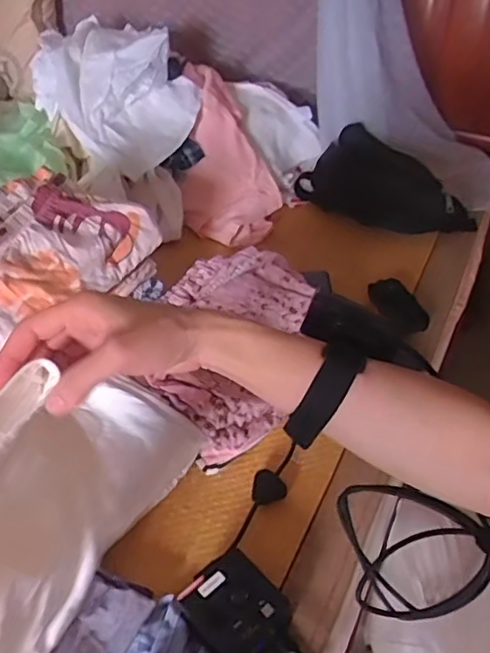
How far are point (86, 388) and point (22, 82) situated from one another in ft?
4.15

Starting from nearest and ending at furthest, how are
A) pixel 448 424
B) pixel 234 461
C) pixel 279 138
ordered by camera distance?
1. pixel 448 424
2. pixel 234 461
3. pixel 279 138

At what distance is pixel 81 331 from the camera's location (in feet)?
1.25

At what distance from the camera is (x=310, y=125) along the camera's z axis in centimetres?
111.6

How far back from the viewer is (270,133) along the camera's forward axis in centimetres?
111.0

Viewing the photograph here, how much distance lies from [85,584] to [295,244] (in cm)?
66.9

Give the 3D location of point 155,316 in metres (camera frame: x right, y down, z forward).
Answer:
(-0.053, -0.006, 0.362)

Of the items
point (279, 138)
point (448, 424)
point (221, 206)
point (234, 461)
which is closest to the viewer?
point (448, 424)

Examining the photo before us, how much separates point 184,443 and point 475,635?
0.34 meters

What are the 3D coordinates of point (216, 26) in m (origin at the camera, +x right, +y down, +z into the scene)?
(-0.055, -0.580, 1.171)

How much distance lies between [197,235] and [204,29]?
46.8 centimetres

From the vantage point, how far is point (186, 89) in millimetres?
1047

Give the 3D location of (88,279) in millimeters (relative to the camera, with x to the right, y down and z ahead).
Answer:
(-189, -57, 734)

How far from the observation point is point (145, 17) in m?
1.27

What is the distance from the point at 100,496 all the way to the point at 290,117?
2.800 ft

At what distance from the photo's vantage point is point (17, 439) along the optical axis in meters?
0.36

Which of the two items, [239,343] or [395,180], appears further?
[395,180]

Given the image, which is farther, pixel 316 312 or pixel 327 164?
pixel 327 164

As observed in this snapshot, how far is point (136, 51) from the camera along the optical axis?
1.03m

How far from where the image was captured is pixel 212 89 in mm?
1079

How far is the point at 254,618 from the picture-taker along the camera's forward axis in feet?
1.72

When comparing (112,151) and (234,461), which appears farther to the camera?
(112,151)

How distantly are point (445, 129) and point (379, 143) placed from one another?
19.6cm
